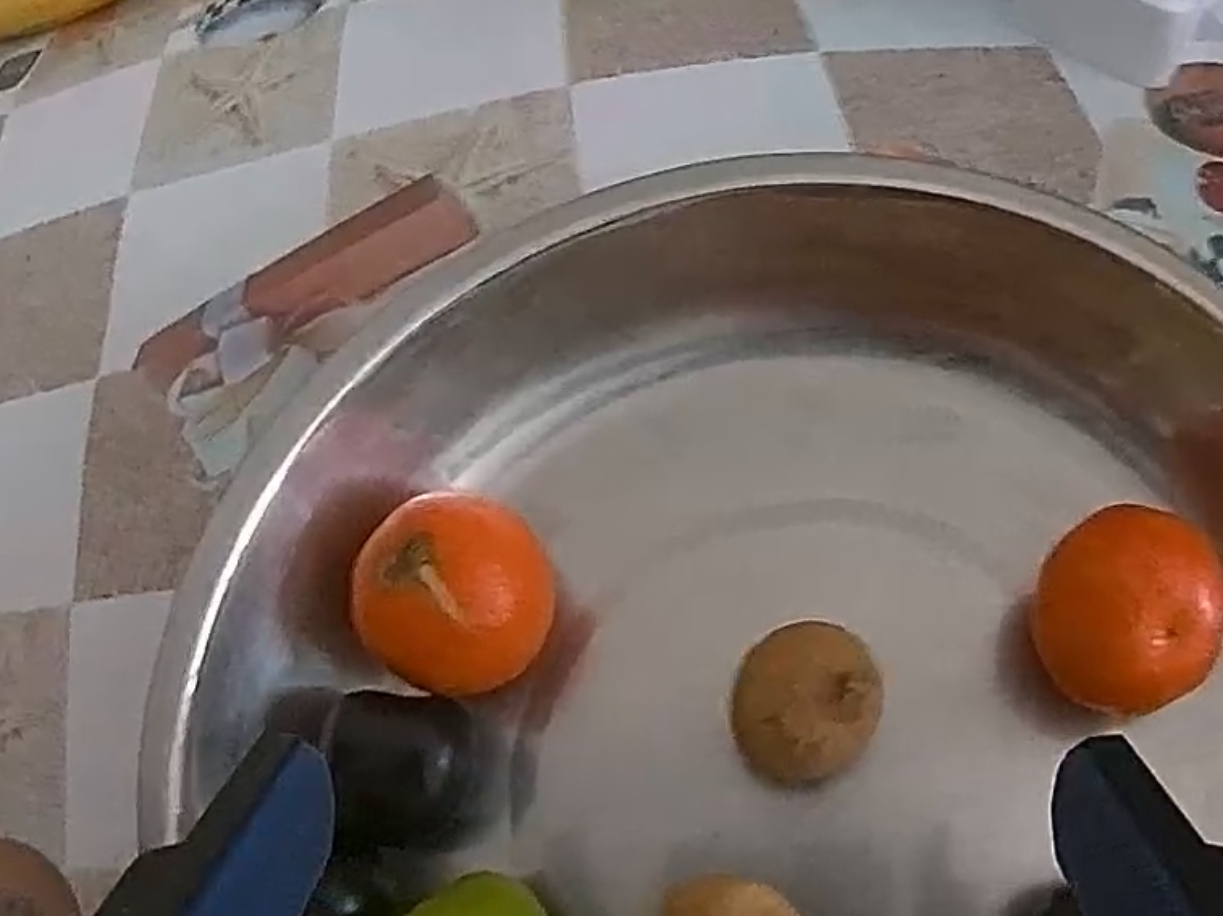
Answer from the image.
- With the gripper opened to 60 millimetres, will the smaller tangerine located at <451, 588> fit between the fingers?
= Yep.
